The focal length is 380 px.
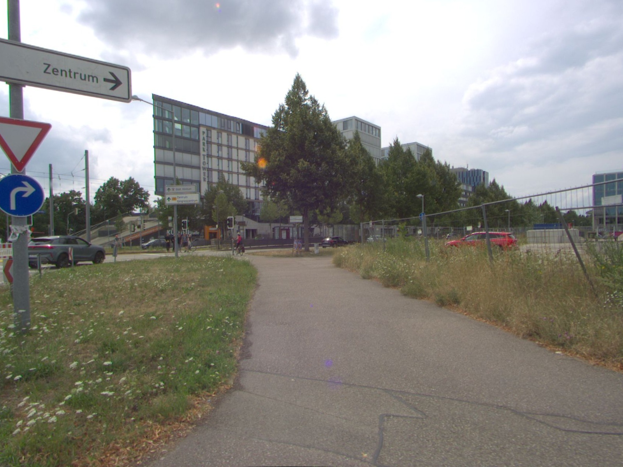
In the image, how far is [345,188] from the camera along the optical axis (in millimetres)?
32945

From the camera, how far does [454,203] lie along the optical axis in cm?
6570

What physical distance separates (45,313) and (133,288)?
356cm

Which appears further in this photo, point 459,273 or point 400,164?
point 400,164

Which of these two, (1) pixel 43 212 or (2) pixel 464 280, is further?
(2) pixel 464 280

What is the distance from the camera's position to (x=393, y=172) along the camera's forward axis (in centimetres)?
4812

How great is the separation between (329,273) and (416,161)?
38240mm

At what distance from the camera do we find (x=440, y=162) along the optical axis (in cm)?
5862

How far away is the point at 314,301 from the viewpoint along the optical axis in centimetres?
848

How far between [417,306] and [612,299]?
2.96m

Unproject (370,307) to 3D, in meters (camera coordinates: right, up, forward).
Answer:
(1.15, -1.40, 7.56)

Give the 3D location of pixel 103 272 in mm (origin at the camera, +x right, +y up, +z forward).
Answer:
(-7818, -1418, 13932)

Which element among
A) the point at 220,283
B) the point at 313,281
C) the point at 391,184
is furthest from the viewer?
the point at 391,184

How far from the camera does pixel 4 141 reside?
512 centimetres

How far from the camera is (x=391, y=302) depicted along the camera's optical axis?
7.94 meters

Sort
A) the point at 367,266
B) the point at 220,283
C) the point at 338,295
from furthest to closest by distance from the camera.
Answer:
the point at 367,266, the point at 220,283, the point at 338,295

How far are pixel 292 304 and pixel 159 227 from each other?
73.9 meters

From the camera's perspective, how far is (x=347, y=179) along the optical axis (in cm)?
3266

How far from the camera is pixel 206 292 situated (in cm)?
898

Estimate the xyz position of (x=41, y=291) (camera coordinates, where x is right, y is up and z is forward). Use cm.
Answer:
(-647, -133, 877)

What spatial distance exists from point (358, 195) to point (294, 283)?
1163 inches

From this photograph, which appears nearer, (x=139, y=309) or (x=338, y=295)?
(x=139, y=309)

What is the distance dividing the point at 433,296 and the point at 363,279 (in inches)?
173
